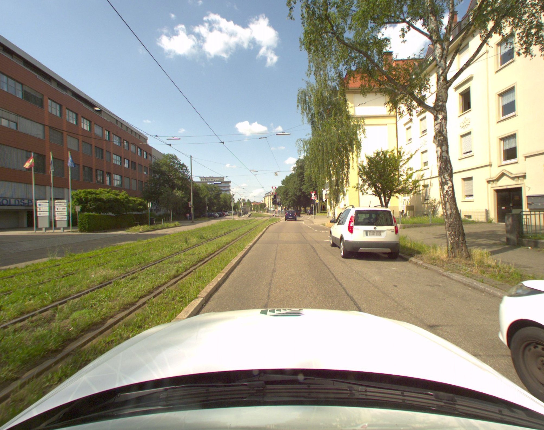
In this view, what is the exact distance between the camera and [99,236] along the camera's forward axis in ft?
68.8

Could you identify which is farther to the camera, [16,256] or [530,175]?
[530,175]

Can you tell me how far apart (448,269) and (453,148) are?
18846mm

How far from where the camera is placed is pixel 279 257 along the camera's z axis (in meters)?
8.34

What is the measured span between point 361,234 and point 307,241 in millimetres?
5113

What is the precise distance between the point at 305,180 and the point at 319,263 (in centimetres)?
5794

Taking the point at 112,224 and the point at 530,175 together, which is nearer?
the point at 530,175

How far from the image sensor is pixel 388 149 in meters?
24.7

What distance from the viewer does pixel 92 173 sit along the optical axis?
48.4 metres

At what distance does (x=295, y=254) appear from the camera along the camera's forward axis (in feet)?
29.4

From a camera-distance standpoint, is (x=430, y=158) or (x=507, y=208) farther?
(x=430, y=158)

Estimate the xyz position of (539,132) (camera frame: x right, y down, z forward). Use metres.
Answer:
(14.19, -4.33, 13.51)

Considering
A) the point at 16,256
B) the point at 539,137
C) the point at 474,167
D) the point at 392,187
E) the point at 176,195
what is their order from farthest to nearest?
the point at 176,195 → the point at 392,187 → the point at 474,167 → the point at 539,137 → the point at 16,256

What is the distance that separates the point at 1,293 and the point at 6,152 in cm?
3835

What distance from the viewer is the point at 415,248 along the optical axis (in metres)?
9.21

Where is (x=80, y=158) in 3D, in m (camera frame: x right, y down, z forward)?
(-32.42, -9.42, 44.89)

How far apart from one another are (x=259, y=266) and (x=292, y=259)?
4.39ft

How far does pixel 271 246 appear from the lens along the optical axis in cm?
1095

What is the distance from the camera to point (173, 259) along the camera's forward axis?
8.32 meters

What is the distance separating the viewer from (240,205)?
70.4 meters

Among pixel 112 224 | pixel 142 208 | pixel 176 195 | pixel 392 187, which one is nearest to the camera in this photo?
pixel 392 187

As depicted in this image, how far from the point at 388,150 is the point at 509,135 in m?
9.94

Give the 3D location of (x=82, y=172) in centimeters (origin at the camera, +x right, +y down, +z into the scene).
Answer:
(-3245, -709, 4549)
